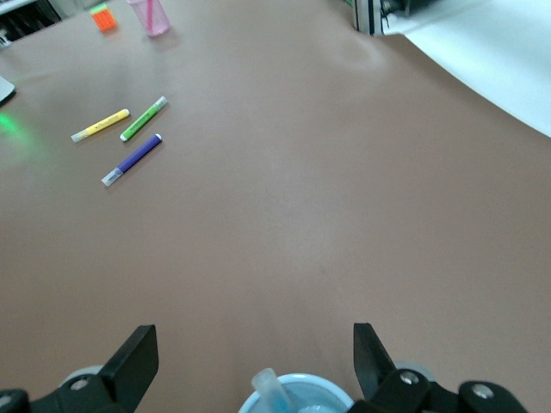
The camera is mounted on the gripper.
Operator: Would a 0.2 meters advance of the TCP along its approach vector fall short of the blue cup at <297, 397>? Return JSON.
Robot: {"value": false}
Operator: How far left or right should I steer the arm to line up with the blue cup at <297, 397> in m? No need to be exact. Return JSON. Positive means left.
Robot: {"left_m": -0.03}
